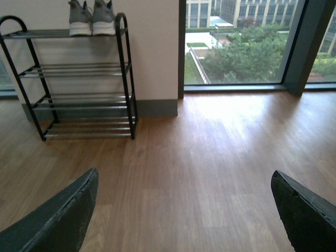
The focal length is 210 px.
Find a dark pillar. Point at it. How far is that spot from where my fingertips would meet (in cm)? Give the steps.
Where the fingertips would meet: at (184, 175), depth ≈ 10.0 cm
Dark pillar: at (308, 42), depth ≈ 128.9 cm
Ahead = object depth - fingertip depth = 128.9 - 10.0 = 118.9 cm
Right of the fingertips ≈ 86.3 cm
Down from the fingertips ≈ -56.0 cm
Straight-line distance = √(ahead² + right² + down²) = √(118.9² + 86.3² + (-56.0)²) = 157.2 cm
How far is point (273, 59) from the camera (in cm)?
143.8
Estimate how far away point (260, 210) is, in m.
0.686
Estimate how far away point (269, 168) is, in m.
0.855
